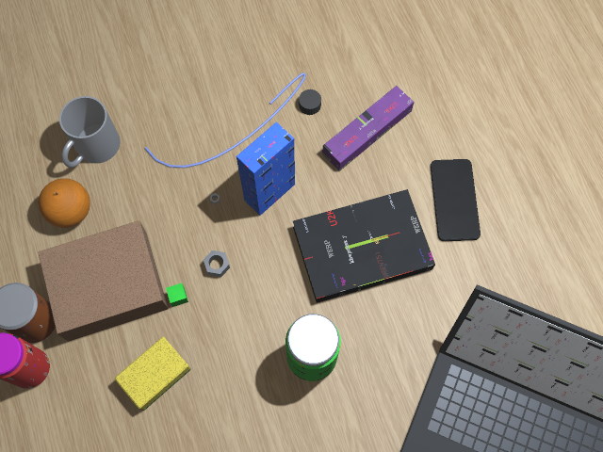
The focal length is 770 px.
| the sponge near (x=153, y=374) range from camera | 4.0 ft |
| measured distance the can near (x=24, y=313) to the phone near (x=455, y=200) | 2.4 ft |
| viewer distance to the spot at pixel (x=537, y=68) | 4.7 ft |
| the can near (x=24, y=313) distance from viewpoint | 3.8 ft |
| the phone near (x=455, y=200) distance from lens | 4.4 ft |
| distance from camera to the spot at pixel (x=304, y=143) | 4.5 ft |
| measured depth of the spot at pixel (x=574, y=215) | 4.4 ft |
